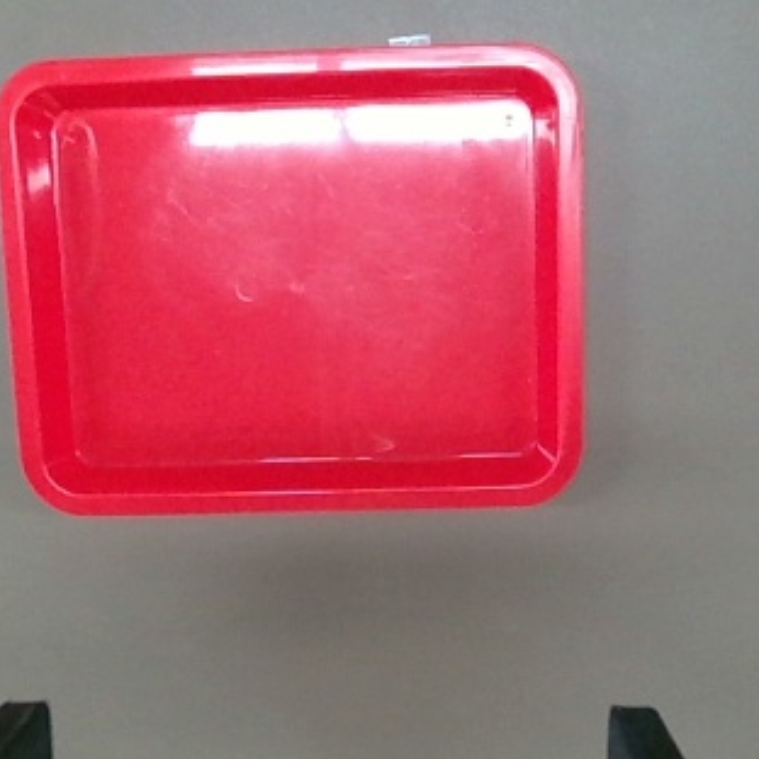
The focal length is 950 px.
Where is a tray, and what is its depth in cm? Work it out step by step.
Location: (295, 268)
Edges: (9, 287), (581, 273)
Apparent span = sqrt((581 - 9)^2 + (287 - 273)^2) = 572 px
Physical span: about 33.1 cm
Distance from the camera = focal length * physical span / apparent span = 950 * 33.1 / 572 = 55.0 cm
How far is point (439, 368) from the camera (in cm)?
57.6
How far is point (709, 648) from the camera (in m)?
0.600
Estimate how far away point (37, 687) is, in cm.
61.5
